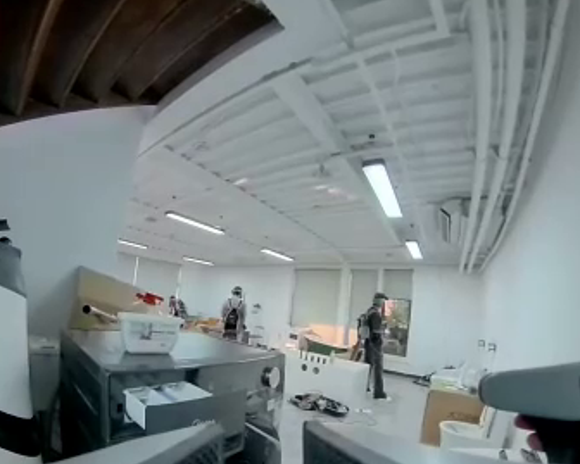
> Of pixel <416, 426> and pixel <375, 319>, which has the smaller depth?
Pixel <416, 426>.
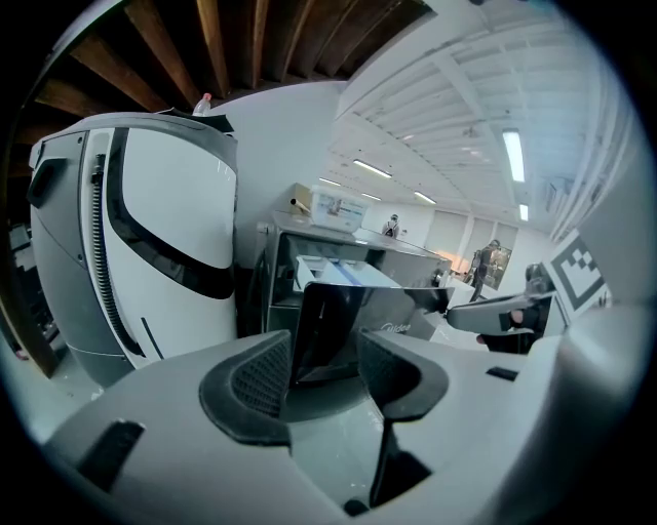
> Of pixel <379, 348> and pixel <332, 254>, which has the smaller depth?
Pixel <379, 348>.
